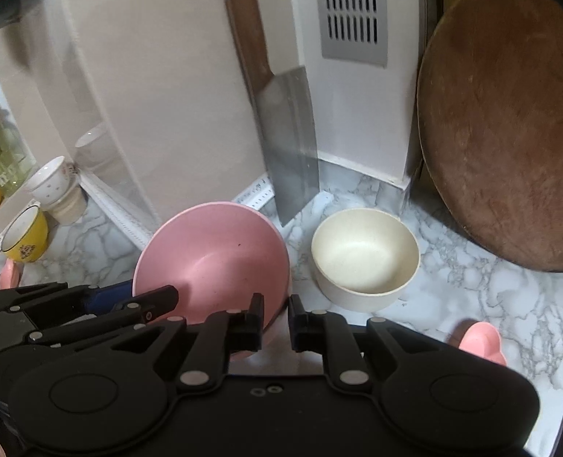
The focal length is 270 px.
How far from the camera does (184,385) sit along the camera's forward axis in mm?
51

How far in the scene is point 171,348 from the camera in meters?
0.071

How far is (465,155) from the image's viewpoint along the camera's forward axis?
23.2 centimetres

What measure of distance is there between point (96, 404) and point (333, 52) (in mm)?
342

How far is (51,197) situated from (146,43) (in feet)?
1.408

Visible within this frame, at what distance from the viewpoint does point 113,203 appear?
36.3 cm

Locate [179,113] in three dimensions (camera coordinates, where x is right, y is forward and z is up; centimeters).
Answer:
(-8.5, 20.2, 9.7)

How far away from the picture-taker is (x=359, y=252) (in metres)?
0.325

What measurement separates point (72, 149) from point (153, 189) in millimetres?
332

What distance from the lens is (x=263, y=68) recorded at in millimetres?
229

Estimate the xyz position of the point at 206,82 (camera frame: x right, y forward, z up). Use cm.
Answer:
(-6.5, 20.9, 13.0)

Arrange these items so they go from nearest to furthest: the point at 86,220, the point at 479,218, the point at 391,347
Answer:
the point at 391,347
the point at 479,218
the point at 86,220

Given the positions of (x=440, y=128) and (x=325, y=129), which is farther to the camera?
(x=325, y=129)

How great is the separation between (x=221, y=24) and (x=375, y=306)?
0.302 m

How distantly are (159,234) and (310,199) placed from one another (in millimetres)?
258

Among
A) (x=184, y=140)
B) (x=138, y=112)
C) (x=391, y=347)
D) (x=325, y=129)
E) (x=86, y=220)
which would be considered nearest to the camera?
(x=391, y=347)

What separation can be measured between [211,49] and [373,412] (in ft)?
0.851

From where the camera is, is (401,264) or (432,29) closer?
(432,29)

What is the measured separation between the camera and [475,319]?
0.241 m

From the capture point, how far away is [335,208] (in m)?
0.382

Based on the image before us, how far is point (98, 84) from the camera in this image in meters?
0.135

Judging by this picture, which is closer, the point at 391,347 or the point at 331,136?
the point at 391,347

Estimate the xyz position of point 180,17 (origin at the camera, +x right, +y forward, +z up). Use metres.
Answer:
(-0.079, 0.156, 0.169)
